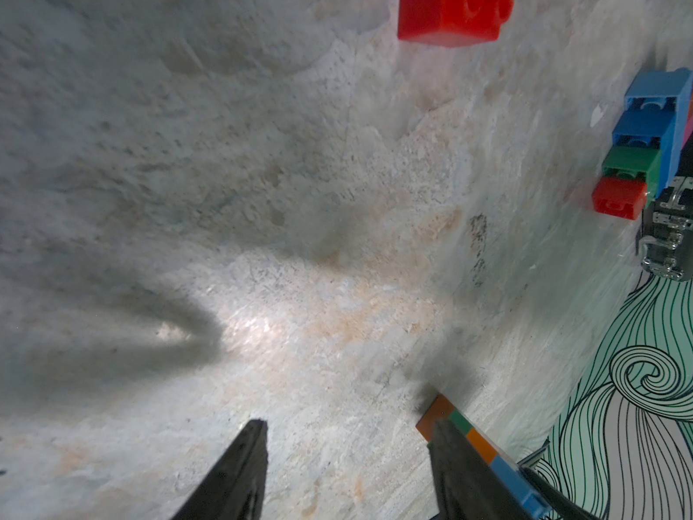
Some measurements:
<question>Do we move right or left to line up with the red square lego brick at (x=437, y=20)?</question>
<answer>That's right.</answer>
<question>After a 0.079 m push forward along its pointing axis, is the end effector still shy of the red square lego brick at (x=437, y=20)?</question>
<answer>No.</answer>
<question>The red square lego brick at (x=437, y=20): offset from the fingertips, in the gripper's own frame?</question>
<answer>Move 0.027 m to the right, 0.110 m up and 0.049 m forward.</answer>
